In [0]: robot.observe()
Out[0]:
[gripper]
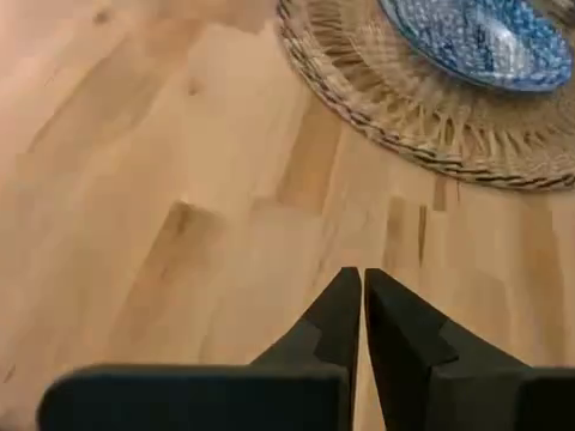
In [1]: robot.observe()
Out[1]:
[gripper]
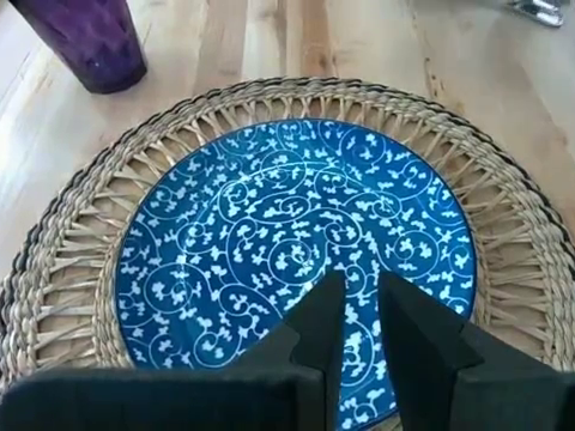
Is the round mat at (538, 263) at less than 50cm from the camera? yes
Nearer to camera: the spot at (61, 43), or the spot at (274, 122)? the spot at (274, 122)
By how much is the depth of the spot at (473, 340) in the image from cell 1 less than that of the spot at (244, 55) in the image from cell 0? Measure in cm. 27cm
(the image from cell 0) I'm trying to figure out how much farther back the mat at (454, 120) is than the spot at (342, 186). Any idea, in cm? 5cm
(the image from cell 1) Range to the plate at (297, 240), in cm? 25cm
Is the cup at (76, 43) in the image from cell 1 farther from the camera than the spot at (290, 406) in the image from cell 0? yes
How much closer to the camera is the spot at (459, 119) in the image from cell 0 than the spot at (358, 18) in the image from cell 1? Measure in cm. 10cm
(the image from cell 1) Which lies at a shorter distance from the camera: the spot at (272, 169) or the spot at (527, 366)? the spot at (527, 366)
